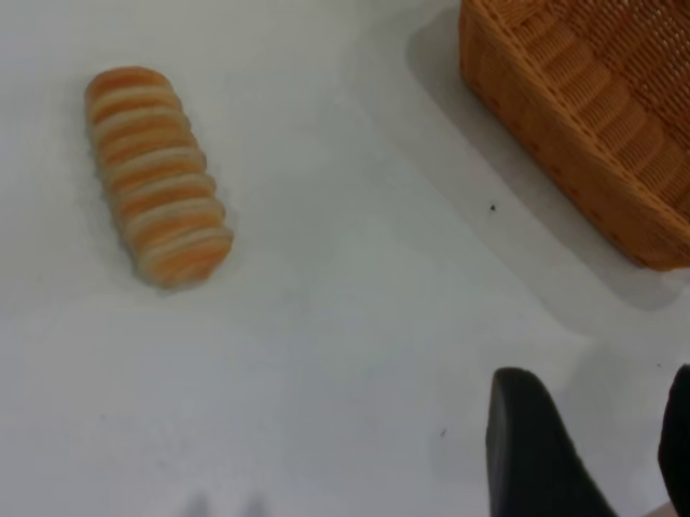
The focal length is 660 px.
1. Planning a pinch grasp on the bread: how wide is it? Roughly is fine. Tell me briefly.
That'd be about 6 centimetres.
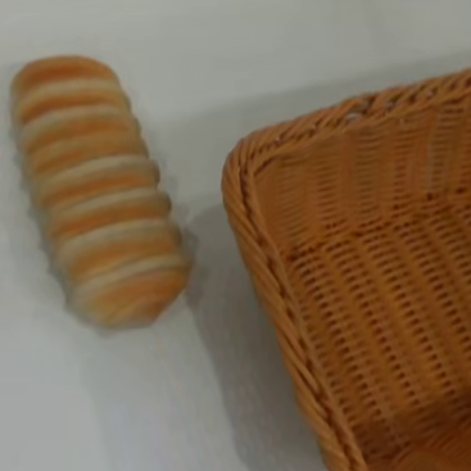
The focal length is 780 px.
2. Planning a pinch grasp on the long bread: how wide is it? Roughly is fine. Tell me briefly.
That'd be about 6 centimetres.
